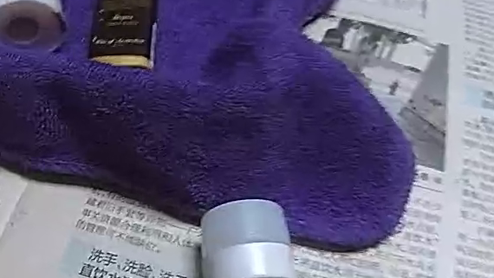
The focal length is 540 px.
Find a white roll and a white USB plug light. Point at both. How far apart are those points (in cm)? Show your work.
White roll: pixel (23, 0), depth: about 16.0 cm
White USB plug light: pixel (247, 255), depth: about 12.4 cm
Offset in the image plane: about 10.1 cm
Depth offset = 16.0 - 12.4 = 3.6 cm
Distance = sqrt(offset in the image plane^2 + depth offset^2) = sqrt(10.1^2 + 3.6^2) = 10.7 cm
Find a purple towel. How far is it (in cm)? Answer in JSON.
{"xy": [164, 131], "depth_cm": 13.5}
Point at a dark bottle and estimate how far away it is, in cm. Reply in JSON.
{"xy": [126, 3], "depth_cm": 18.0}
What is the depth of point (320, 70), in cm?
13.5
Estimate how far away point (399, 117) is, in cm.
16.9
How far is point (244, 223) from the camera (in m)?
0.128
